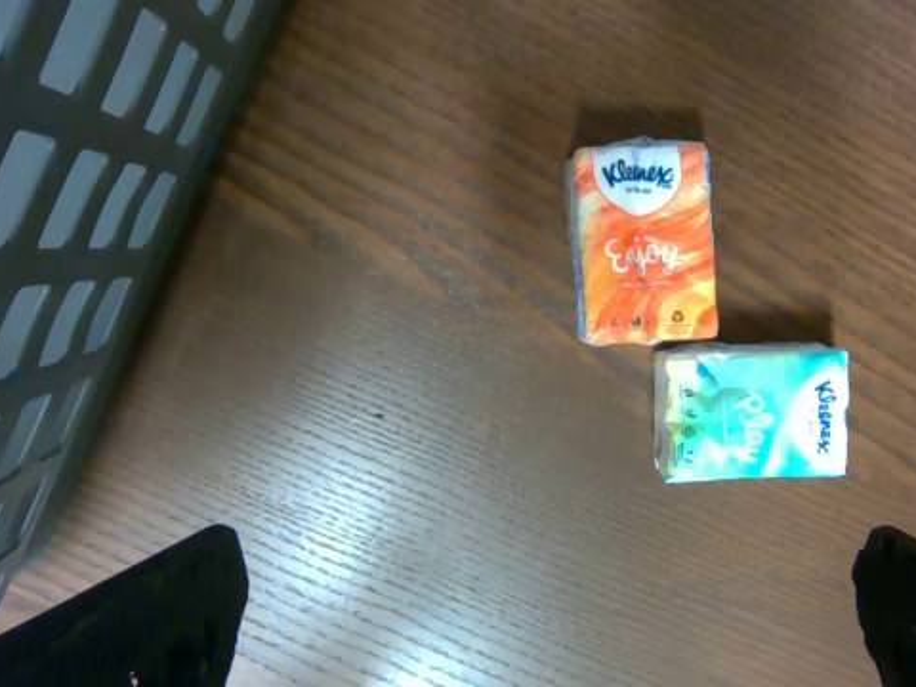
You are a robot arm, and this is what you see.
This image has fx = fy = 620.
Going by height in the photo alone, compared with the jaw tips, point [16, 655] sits lower.
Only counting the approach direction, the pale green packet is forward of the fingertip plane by 5.2 inches.
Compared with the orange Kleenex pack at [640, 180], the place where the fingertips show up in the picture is lower.
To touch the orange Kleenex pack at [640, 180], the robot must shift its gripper 1.4 inches to the right, 1.0 inches up and 6.4 inches forward.
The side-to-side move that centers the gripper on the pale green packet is 3.1 inches to the right.
